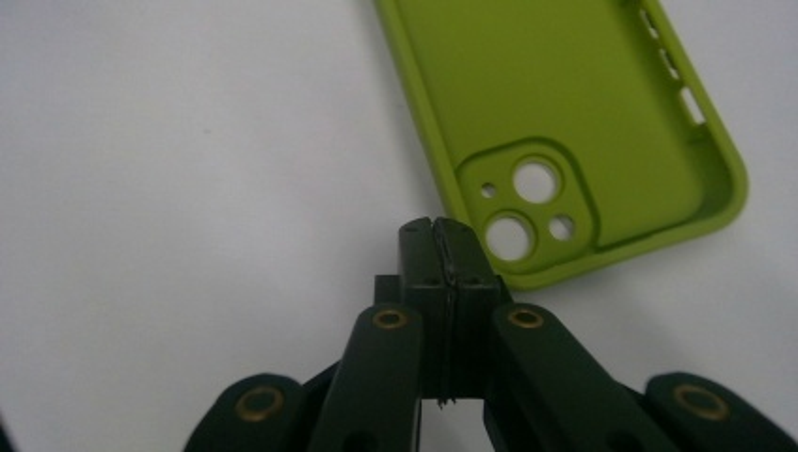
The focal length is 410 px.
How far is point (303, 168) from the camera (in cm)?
12.0
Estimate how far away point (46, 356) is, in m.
0.110
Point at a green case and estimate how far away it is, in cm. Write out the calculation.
Pixel: (586, 164)
Edge pixels: (428, 154), (691, 67)
Apparent span = √((691 − 428)² + (154 − 67)²) = 277 px
Real span ≈ 8.5 cm
Depth = focal length × real span ÷ apparent span = 410 × 8.5 ÷ 277 = 12.6 cm
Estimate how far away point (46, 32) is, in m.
0.132
